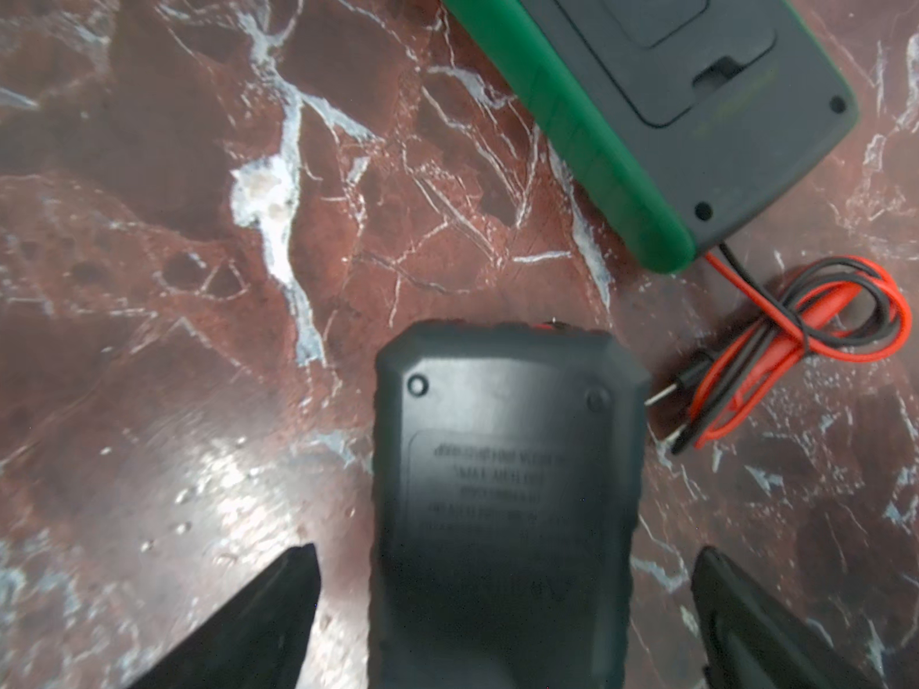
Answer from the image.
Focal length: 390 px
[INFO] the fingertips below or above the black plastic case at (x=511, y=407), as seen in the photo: below
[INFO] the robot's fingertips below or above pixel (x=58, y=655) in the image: above
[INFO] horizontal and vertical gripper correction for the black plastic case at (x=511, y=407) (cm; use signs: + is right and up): 0.2, 3.6
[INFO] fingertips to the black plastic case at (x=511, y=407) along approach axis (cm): 1.0
